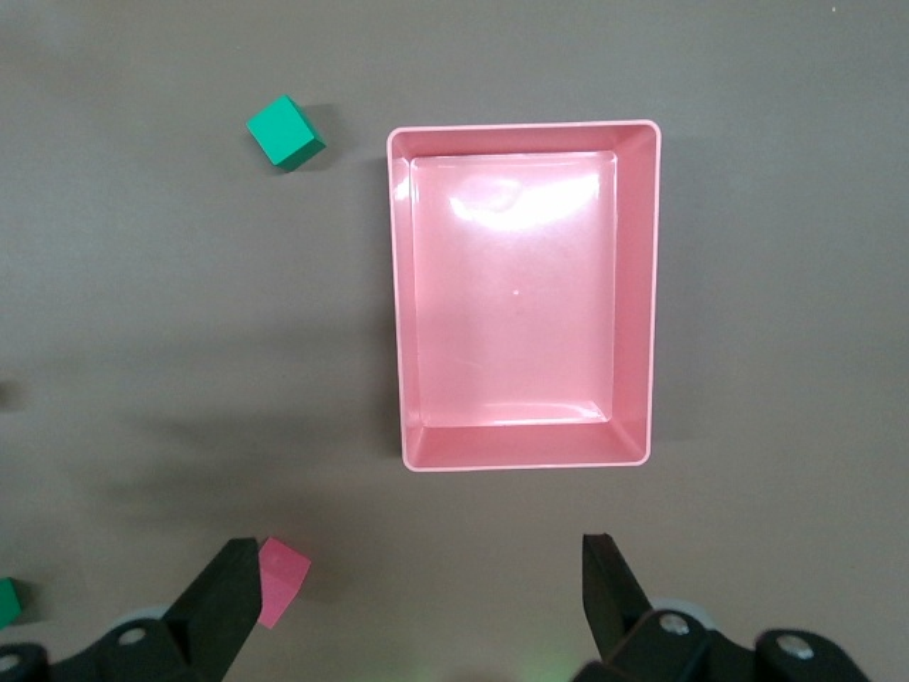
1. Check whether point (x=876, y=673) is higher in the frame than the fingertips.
No.
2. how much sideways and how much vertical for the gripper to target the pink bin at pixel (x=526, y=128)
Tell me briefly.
Approximately 0.076 metres to the right and 0.213 metres up.
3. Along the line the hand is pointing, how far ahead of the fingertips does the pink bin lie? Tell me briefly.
The pink bin is 0.354 metres ahead.
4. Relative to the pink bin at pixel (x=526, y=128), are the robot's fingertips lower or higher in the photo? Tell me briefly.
The robot's fingertips are lower in the photo.
